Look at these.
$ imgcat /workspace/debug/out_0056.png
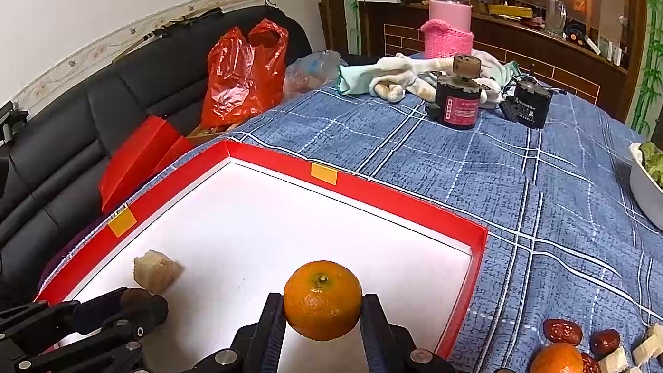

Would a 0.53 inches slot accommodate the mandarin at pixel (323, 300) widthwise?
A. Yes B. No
B
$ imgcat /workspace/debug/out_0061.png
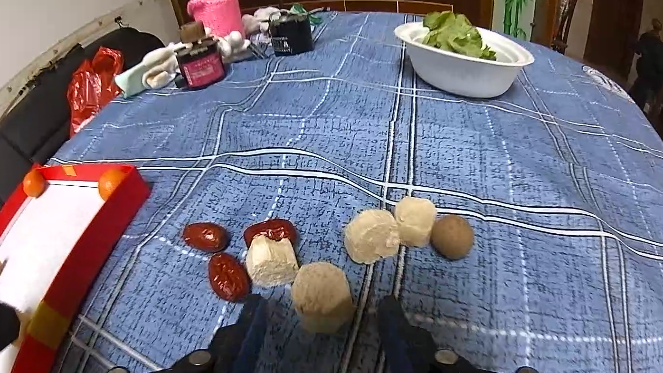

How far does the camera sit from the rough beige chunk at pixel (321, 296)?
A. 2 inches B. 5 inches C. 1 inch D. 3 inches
B
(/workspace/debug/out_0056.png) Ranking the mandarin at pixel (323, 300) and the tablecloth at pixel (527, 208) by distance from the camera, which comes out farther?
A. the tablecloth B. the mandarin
A
